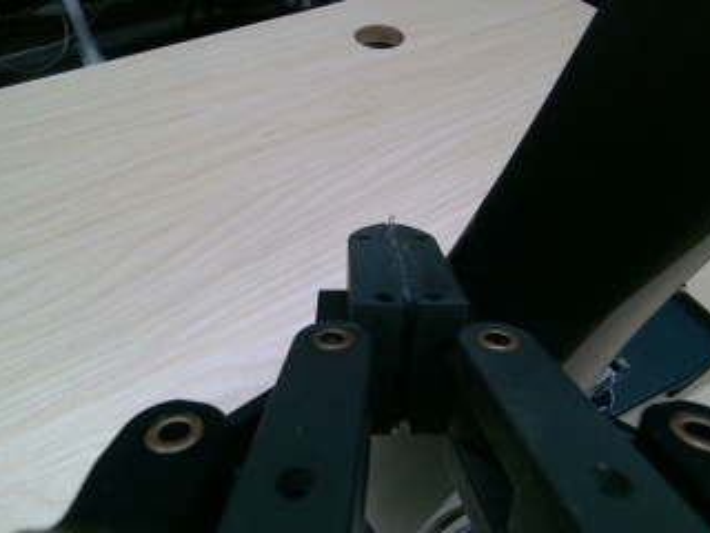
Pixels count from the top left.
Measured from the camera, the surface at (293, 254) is 30.0 cm away.
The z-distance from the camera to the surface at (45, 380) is 24.3 cm.
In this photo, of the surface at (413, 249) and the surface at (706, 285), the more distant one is the surface at (706, 285).
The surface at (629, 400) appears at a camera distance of 23.3 cm.
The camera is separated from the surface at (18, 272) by 28.3 cm.
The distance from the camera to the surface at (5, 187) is 32.5 cm.
